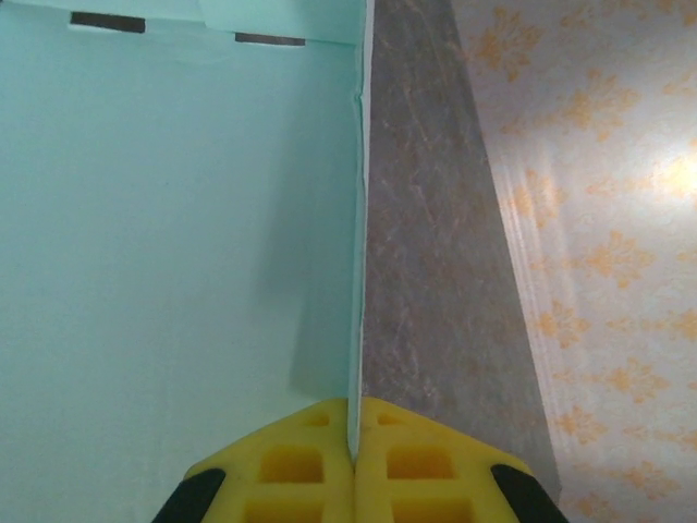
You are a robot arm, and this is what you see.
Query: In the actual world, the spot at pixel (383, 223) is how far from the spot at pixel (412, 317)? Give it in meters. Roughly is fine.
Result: 0.07 meters
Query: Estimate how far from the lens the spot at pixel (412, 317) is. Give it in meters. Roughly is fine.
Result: 0.28 meters
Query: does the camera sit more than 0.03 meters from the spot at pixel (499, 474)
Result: yes
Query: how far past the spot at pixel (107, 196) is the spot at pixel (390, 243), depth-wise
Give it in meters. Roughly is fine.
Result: 0.14 meters
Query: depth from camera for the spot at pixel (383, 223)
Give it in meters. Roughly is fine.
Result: 0.26 meters
